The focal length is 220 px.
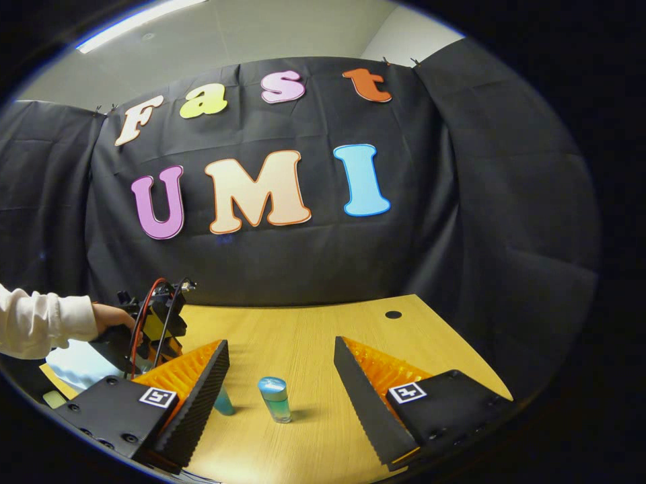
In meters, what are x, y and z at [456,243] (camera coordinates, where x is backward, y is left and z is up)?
(-0.798, -0.585, 0.002)

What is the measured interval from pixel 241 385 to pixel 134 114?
4.742ft

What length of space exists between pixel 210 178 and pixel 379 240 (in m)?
0.681

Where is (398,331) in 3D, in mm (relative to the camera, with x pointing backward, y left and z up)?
(-572, -241, -297)

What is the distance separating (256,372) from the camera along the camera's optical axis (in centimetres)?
40.9

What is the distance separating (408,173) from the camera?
0.758 metres

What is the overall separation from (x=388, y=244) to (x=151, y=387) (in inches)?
31.44

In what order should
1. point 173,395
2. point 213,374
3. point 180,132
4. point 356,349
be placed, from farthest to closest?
point 180,132 → point 356,349 → point 213,374 → point 173,395

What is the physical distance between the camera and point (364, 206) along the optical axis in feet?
2.481

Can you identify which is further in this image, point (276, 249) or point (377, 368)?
point (276, 249)

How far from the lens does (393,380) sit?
0.285ft

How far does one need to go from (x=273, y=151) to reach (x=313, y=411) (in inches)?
34.94

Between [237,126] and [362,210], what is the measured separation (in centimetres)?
61.7

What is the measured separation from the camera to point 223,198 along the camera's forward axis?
27.69 inches

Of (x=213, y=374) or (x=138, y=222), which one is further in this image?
(x=138, y=222)

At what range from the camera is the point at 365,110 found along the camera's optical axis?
2.417 feet

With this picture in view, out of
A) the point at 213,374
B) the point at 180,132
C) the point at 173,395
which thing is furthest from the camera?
the point at 180,132

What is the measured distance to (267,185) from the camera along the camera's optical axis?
724mm

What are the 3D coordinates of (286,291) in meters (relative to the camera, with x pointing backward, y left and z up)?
(-0.769, 0.130, -0.210)

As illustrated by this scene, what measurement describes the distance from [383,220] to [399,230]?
0.078m

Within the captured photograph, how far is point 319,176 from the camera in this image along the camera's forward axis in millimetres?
743

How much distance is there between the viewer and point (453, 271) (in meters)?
0.810

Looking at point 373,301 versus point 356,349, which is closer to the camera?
point 356,349
